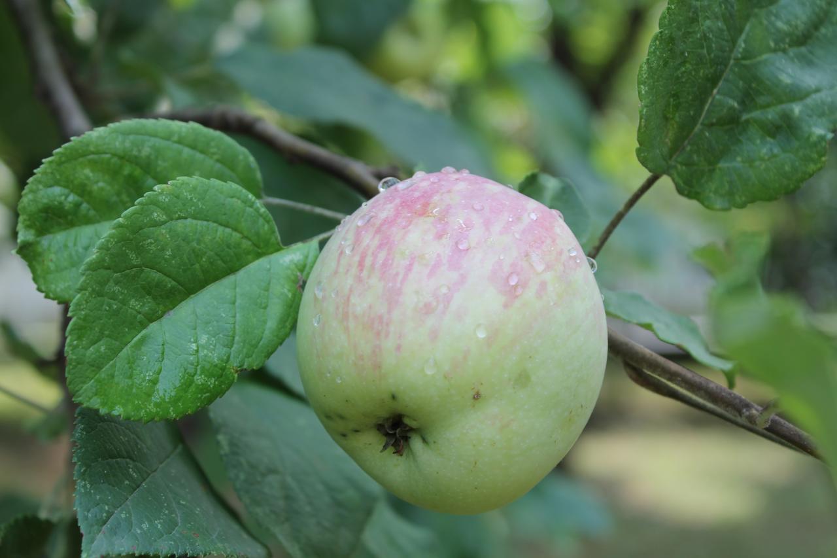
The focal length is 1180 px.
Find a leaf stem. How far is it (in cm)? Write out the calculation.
Pixel: (622, 214)
Edge pixels: (588, 256), (654, 174)
Span in pixels = √((654 − 588)² + (256 − 174)²) = 105 px
Real span ≈ 2.4 cm
Distance from the camera = focal length × real span ÷ span in pixels = 1180 × 2.4 ÷ 105 = 27.0 cm
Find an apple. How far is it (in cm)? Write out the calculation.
Pixel: (453, 341)
Edge pixels: (438, 173), (468, 512)
Span in pixels = √((468 − 438)² + (512 − 173)²) = 340 px
Real span ≈ 6.7 cm
Distance from the camera = focal length × real span ÷ span in pixels = 1180 × 6.7 ÷ 340 = 23.3 cm
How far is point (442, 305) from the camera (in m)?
0.227
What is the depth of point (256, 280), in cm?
24.7
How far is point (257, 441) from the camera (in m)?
0.300
